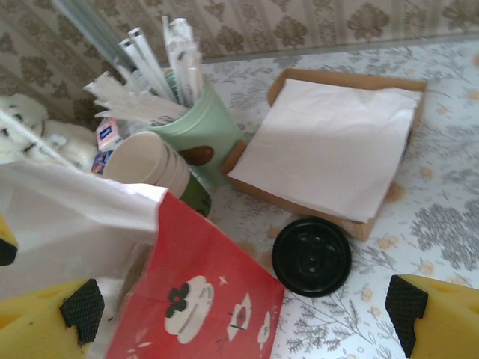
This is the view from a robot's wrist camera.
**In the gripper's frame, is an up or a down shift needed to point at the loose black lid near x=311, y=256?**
down

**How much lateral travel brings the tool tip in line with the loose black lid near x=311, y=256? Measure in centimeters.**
right: 8

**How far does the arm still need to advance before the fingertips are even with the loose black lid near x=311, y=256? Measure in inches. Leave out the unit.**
8

